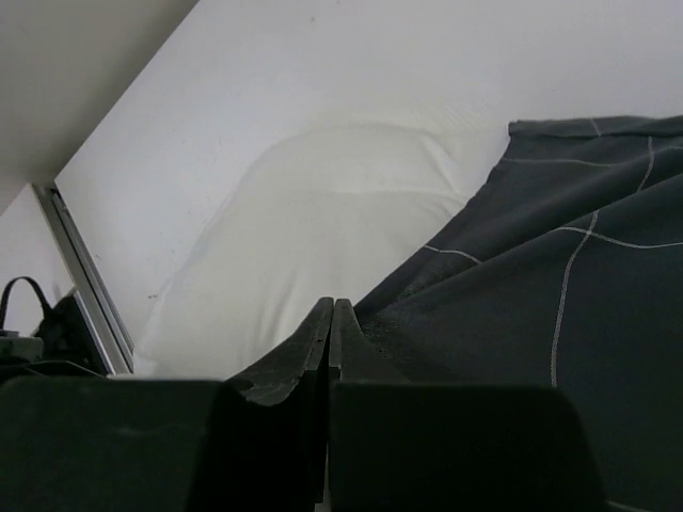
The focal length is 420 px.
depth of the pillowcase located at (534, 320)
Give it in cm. 29.6 cm or so.
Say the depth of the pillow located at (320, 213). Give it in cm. The depth is 42.4 cm.
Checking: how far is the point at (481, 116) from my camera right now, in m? The depth is 0.374 m.
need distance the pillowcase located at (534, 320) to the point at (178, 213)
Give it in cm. I get 40.8 cm.
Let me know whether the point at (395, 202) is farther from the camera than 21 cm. Yep
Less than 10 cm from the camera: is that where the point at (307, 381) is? Yep
